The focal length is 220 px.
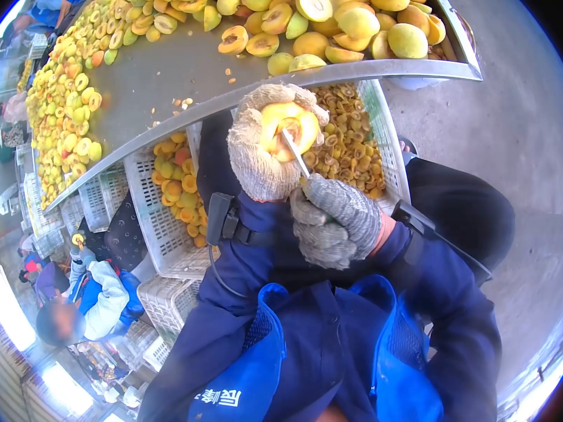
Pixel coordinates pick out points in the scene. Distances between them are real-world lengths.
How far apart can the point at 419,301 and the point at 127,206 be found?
102.6cm

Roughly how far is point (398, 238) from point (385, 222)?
0.029 meters

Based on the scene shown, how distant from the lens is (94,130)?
1.680ft

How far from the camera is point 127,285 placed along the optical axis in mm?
818

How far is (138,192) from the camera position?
0.704 meters

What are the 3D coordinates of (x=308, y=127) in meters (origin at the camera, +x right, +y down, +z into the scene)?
(0.030, -0.091, 0.221)

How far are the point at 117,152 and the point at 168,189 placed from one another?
0.334 meters

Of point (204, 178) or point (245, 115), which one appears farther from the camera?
point (204, 178)

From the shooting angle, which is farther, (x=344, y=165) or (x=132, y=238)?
(x=132, y=238)

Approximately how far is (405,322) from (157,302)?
2.909ft

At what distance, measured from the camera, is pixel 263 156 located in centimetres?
21.5

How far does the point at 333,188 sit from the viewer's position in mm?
216

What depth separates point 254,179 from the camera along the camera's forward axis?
0.220 meters

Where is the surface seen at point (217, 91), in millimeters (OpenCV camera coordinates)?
(-119, -231, 358)

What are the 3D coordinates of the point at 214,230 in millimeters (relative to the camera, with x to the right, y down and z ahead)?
(-91, 26, 285)

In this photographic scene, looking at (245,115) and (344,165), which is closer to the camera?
(245,115)

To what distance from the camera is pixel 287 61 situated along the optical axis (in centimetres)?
29.2

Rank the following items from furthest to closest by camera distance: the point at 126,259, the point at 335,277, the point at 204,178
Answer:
the point at 126,259
the point at 204,178
the point at 335,277

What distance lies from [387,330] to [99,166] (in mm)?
741

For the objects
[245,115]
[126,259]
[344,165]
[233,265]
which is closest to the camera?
[245,115]

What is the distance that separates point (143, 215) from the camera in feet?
2.343

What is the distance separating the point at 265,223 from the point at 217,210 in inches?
2.67

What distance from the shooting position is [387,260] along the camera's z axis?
25.7cm
